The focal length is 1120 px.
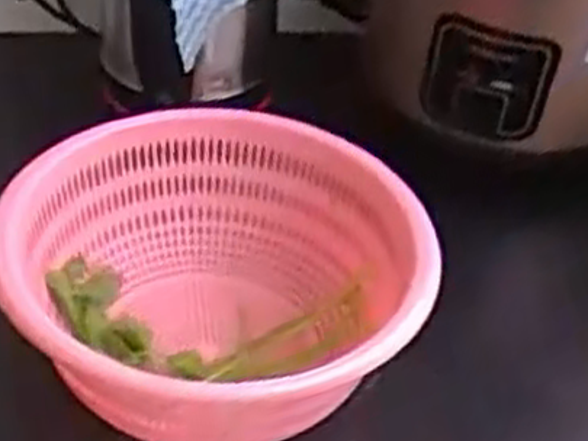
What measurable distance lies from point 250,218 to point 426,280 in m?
0.161

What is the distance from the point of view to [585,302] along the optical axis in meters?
1.076

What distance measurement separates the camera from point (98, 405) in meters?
0.607

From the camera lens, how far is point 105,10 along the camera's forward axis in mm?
991

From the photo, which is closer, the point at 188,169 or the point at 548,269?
the point at 188,169

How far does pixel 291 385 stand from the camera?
59.2 centimetres

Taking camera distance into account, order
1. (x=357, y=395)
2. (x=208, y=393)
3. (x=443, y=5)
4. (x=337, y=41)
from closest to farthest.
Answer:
(x=208, y=393), (x=357, y=395), (x=443, y=5), (x=337, y=41)

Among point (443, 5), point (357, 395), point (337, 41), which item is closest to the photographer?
point (357, 395)

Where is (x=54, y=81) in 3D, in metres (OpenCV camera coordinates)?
(-0.211, -0.122, 0.984)

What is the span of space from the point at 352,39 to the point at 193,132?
301 millimetres

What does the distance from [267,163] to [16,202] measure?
16.7 centimetres

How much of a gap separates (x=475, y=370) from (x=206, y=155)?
18.45 inches

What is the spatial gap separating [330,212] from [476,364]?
41.3 centimetres

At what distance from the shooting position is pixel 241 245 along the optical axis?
0.781 meters

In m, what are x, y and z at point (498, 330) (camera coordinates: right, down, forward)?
(0.195, 0.105, 1.085)

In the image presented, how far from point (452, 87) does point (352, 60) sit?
0.177m

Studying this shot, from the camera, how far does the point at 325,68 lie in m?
1.014

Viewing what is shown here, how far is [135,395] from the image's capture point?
58.9cm

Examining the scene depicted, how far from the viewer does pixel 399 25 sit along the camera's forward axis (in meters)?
0.946

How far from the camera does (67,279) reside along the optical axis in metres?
0.708

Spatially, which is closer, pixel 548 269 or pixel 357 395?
pixel 357 395

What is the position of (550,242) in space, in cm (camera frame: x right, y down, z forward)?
(23.0, 2.1, 103.0)

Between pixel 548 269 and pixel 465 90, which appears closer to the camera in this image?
pixel 465 90
